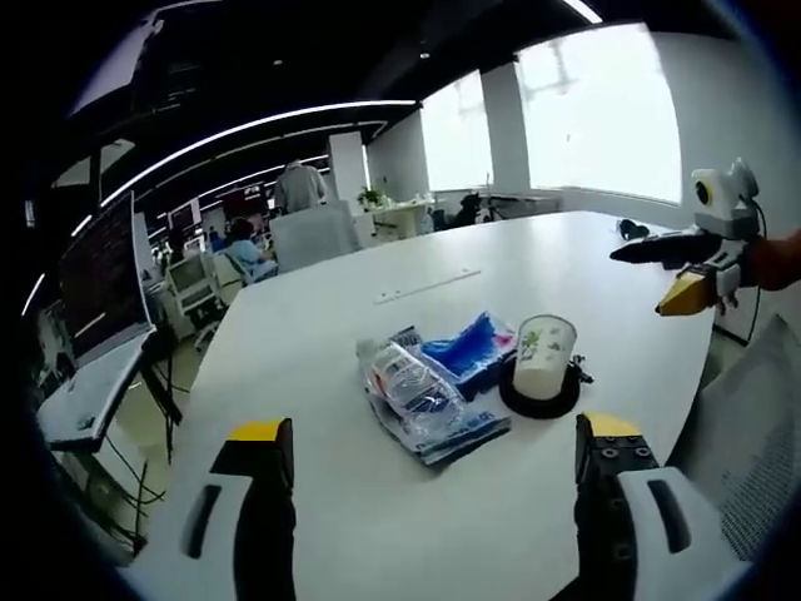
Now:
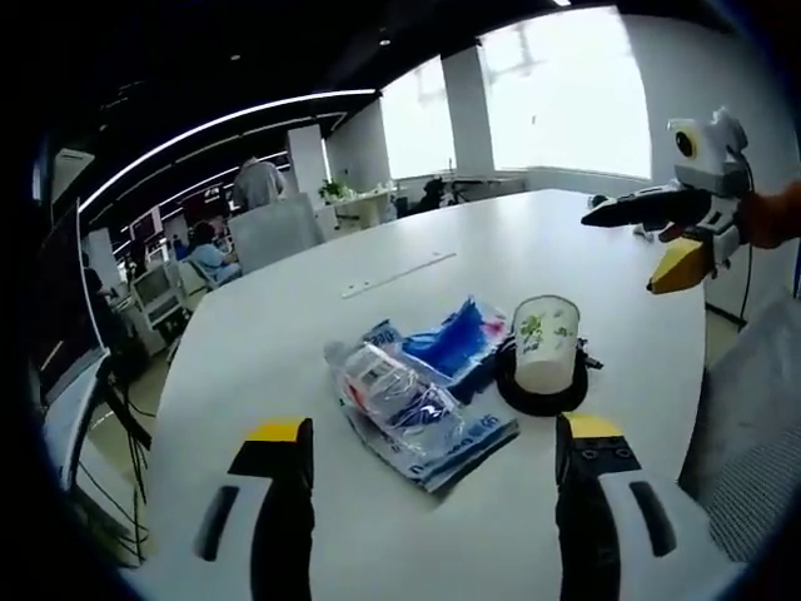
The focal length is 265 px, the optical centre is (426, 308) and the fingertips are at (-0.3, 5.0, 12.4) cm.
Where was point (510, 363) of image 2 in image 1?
[510, 370]
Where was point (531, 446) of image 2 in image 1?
[520, 440]
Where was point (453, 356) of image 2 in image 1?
[463, 359]
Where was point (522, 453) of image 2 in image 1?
[512, 445]
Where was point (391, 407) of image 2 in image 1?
[406, 394]
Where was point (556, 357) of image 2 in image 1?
[547, 367]
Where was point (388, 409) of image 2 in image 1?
[404, 395]
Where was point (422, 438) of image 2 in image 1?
[429, 423]
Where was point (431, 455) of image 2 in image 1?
[434, 436]
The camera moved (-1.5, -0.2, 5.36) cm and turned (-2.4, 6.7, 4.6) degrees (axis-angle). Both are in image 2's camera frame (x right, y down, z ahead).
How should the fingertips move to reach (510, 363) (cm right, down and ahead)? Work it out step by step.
In image 1: (510, 370)
Lens distortion: too large to triangulate
Estimated depth ≈ 27.6 cm
Right of the camera ≈ 9.2 cm
Down from the camera ≈ 6.0 cm
From the fingertips = (right, down, depth) - fingertips = (9.2, 6.0, 27.6) - (-0.3, 5.0, 12.4) = (9.5, 1.0, 15.2) cm
Is that point where the fingertips would close? no
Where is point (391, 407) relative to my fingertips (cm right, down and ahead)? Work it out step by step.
In image 1: (406, 394)
Lens distortion: too large to triangulate
Estimated depth ≈ 20.1 cm
Right of the camera ≈ -2.8 cm
Down from the camera ≈ 7.9 cm
From the fingertips = (right, down, depth) - fingertips = (-2.8, 7.9, 20.1) - (-0.3, 5.0, 12.4) = (-2.5, 2.9, 7.7) cm
Is that point where the fingertips would close? no
